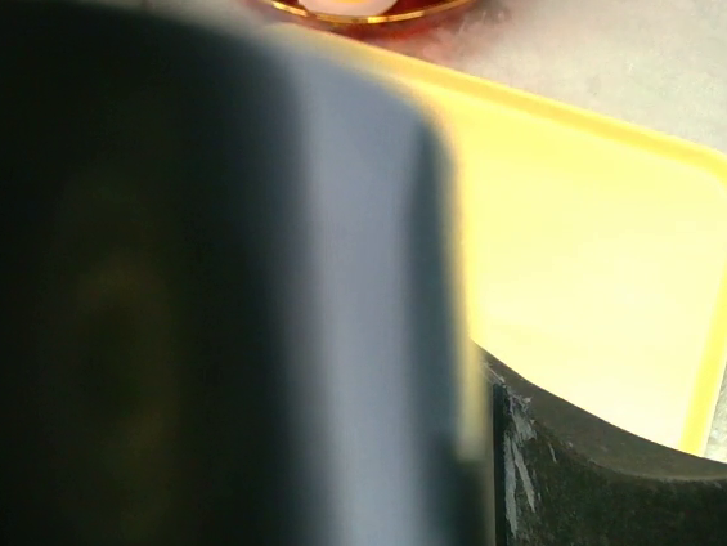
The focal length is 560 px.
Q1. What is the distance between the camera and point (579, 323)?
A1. 11.1 inches.

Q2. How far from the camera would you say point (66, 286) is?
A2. 7.2 inches.

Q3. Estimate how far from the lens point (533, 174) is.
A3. 12.4 inches.

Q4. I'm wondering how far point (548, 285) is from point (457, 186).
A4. 2.9 inches.

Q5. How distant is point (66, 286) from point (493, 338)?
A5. 7.6 inches.

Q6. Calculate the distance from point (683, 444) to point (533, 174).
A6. 6.1 inches.

